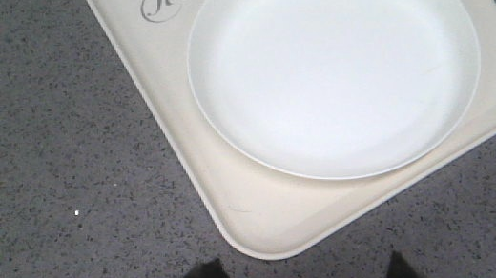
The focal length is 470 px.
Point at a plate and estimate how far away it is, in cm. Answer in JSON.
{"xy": [329, 80], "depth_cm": 31.1}
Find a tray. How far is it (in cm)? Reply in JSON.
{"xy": [272, 213], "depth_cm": 27.7}
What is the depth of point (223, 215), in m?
0.274
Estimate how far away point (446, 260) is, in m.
0.265
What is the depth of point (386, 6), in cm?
33.5
